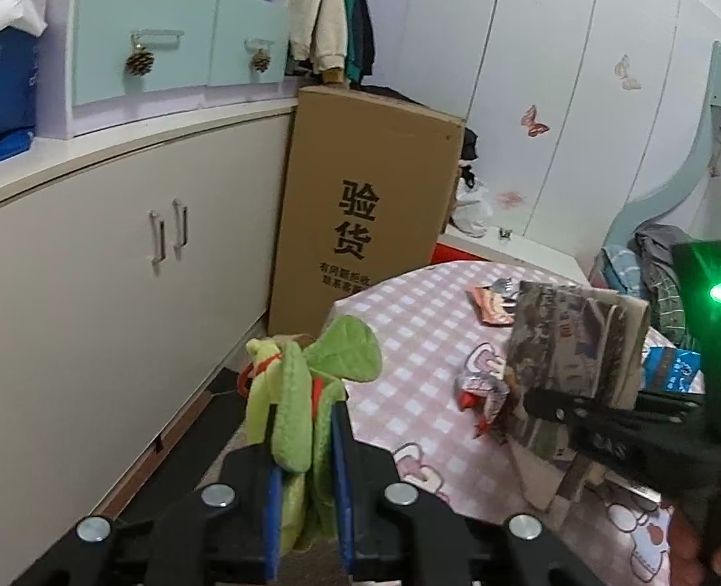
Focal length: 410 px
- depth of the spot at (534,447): 227 mm
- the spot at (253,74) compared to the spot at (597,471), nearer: the spot at (597,471)
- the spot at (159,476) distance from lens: 831 mm
